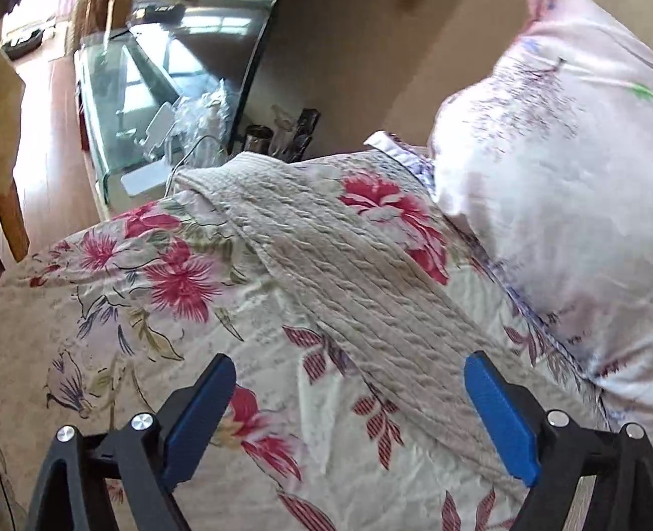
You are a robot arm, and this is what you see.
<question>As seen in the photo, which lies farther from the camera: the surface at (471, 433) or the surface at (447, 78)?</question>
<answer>surface at (447, 78)</answer>
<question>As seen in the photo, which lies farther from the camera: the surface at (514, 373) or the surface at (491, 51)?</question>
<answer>surface at (491, 51)</answer>
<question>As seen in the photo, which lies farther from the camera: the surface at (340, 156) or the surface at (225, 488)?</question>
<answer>surface at (340, 156)</answer>
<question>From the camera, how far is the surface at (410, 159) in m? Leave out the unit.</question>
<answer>0.341</answer>
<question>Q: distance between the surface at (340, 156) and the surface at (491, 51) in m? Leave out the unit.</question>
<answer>0.295</answer>
